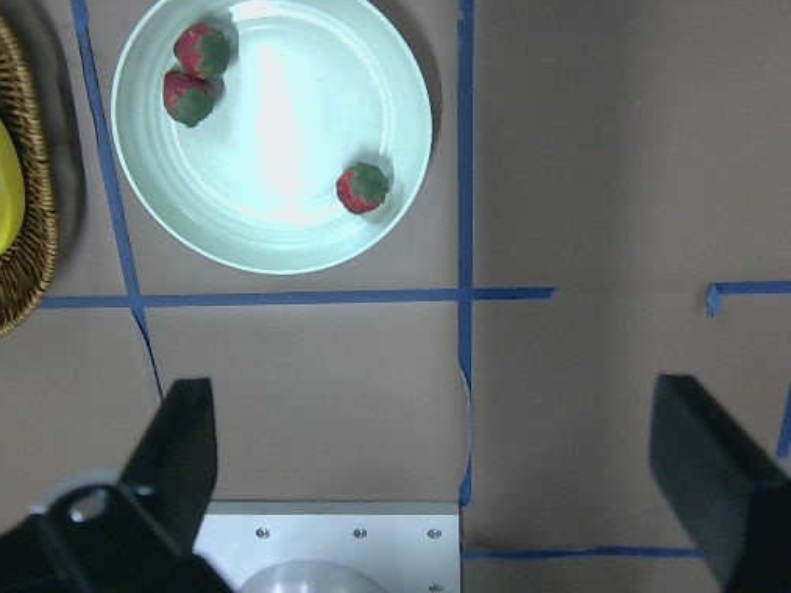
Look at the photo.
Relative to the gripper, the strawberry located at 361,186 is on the left.
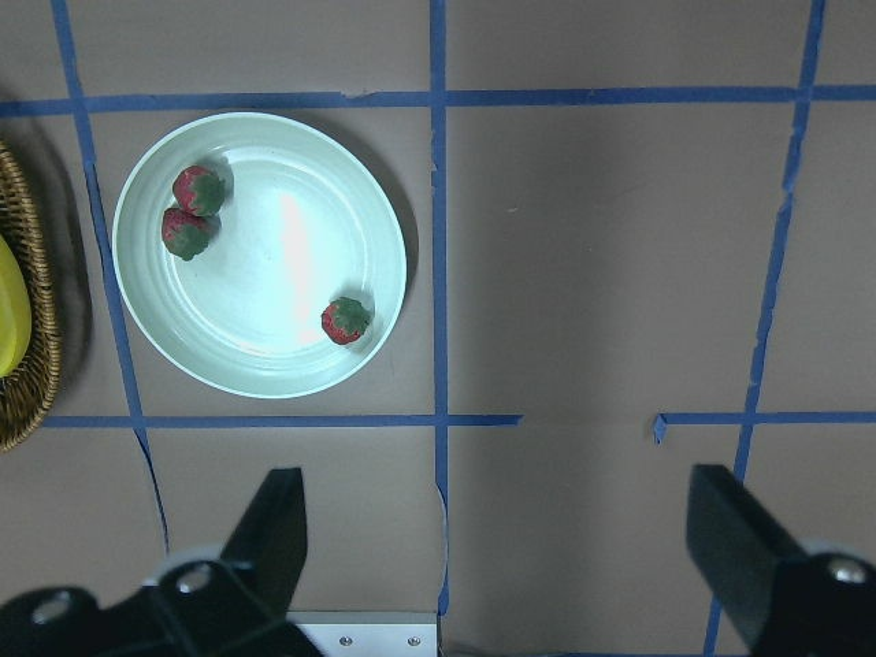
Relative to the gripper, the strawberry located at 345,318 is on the left.
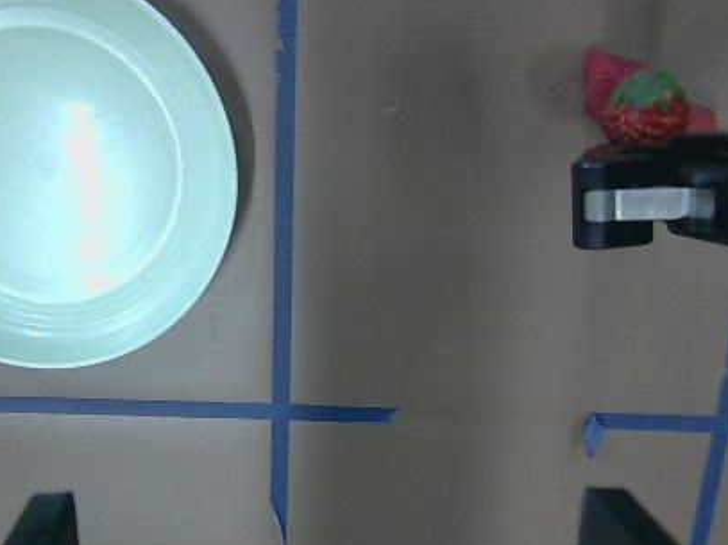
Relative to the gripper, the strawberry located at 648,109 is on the right.
